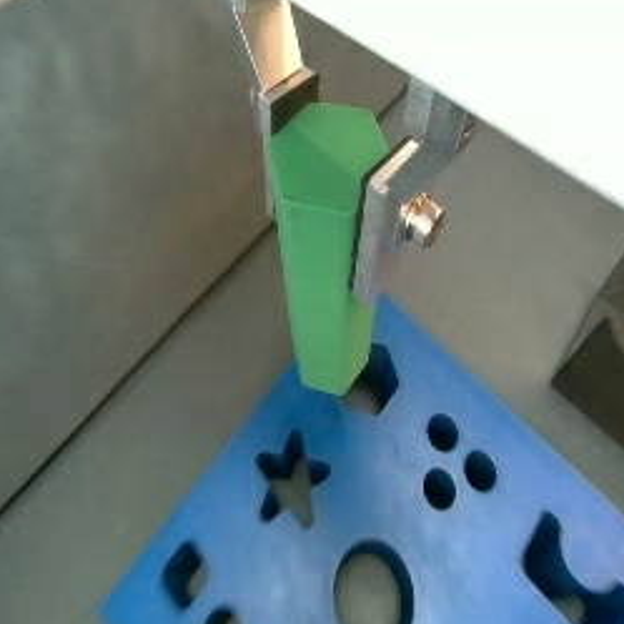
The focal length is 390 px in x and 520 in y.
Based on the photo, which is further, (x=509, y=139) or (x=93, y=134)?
(x=509, y=139)

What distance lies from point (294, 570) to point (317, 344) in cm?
10.7

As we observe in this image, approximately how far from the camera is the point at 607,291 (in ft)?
1.057

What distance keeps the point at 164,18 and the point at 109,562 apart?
0.315 m

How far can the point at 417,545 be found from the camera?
0.721 ft

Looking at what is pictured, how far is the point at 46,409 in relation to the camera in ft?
0.957

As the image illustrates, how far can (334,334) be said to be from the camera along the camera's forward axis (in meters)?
0.165

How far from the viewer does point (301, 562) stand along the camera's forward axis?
219mm

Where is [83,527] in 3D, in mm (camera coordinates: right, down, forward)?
(-167, 119, 280)

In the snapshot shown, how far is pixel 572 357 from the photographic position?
0.280m

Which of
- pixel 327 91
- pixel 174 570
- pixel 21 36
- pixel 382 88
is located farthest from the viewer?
pixel 382 88

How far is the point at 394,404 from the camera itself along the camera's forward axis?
0.254m

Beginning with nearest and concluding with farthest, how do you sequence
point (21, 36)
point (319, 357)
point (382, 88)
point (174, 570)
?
1. point (319, 357)
2. point (174, 570)
3. point (21, 36)
4. point (382, 88)

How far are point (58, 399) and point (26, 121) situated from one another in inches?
6.10

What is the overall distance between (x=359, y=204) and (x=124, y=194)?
0.833ft

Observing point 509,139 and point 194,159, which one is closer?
point 194,159

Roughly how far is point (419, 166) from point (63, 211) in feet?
0.929

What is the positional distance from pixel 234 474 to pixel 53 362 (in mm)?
164

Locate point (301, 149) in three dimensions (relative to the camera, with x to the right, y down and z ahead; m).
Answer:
(-0.003, -0.042, 0.135)

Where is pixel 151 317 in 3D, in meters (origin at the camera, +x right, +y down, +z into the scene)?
(-0.135, 0.003, 0.327)

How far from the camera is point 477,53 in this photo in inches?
2.79

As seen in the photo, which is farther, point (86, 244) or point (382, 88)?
point (382, 88)

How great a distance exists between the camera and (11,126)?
27.0 centimetres
